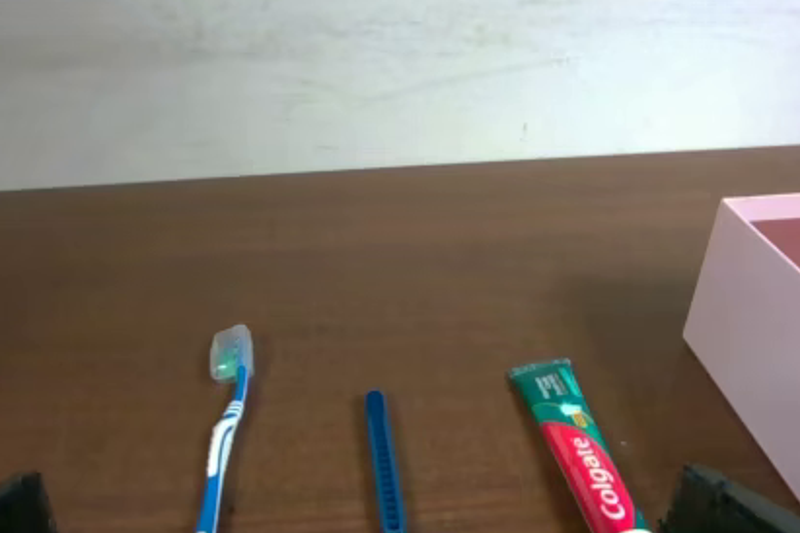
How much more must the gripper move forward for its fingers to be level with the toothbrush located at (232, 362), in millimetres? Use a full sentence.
Along the gripper's pointing direction, the toothbrush located at (232, 362) lies ahead of the fingertips by 246 millimetres.
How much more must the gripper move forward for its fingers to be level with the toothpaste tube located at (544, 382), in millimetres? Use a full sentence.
Along the gripper's pointing direction, the toothpaste tube located at (544, 382) lies ahead of the fingertips by 214 millimetres.
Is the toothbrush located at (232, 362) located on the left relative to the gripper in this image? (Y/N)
Y
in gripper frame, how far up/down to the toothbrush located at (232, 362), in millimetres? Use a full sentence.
The gripper's vertical error to the toothbrush located at (232, 362), expressed in its own frame, is 138 millimetres down.
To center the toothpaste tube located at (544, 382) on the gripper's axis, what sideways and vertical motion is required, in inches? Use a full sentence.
The sideways and vertical offset from the gripper's axis to the toothpaste tube located at (544, 382) is 3.8 inches to the right and 5.1 inches down.
